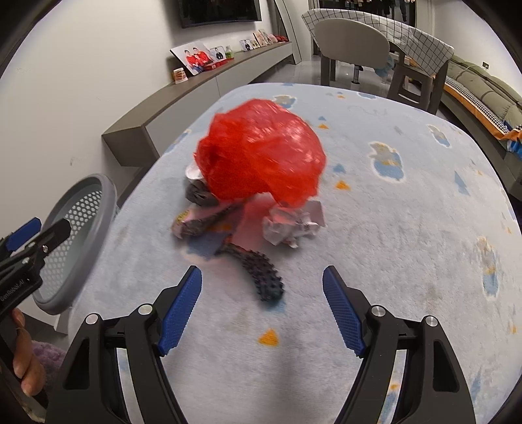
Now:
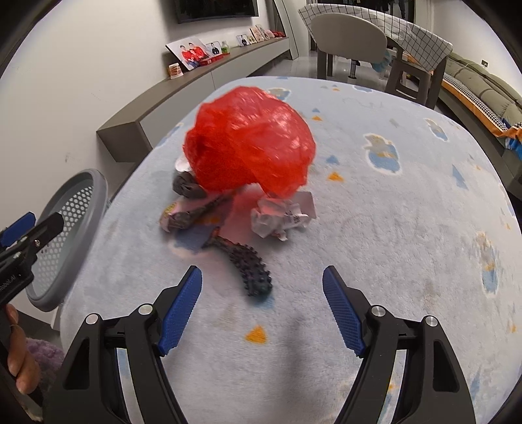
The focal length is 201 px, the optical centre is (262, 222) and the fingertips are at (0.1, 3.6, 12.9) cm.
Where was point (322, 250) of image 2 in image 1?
[331, 256]
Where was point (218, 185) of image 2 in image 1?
[231, 194]
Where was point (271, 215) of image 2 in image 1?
[283, 224]
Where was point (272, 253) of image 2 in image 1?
[284, 259]
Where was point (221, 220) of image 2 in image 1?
[232, 227]
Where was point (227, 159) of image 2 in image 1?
[240, 170]
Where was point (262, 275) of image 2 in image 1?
[274, 281]
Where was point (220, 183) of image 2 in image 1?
[232, 192]
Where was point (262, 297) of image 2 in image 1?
[274, 302]
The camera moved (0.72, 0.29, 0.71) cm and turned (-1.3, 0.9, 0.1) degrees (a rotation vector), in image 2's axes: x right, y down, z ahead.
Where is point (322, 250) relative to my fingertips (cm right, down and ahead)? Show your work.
Same point in image 1: (331, 256)
Lens distortion: small
Corrected for the turn = (331, 256) rotated by (1.3, -0.9, -0.1) degrees = (327, 251)
Parallax in x = 327 - 322 = 5 px, too small to triangulate
Depth ~ 16.2 cm
Right of the camera ~ 5.1 cm
Down from the camera ~ 2.3 cm
From the fingertips = (right, down, depth) - fingertips = (5.1, 2.3, 16.2) - (0.1, 3.6, 12.9) = (5.0, -1.3, 3.3) cm
Between the fingers? no
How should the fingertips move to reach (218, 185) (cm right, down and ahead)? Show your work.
Same point in image 1: (231, 194)
Lens distortion: small
Corrected for the turn = (231, 194) rotated by (1.3, -0.9, -0.1) degrees = (228, 189)
Parallax in x = 228 - 218 = 10 px
Pixels from centre = 228 - 262 = -34 px
Depth = (focal length * move right - pixels from centre * move ahead) / parallax = (201 * 0.72 - (-34) * 0.71) / 10 = (144.72 - (-24.14)) / 10 = 168.86 / 10 = 16.9 cm
Right of the camera = (x - centre x) * depth / focal length = (218 - 262) * 16.9 / 201 = -3.7 cm
Down from the camera = (y - centre y) * depth / focal length = (185 - 222) * 16.9 / 201 = -3.1 cm
From the fingertips = (right, down, depth) - fingertips = (-3.7, -3.1, 16.9) - (0.1, 3.6, 12.9) = (-3.8, -6.7, 4.0) cm
Between the fingers? no
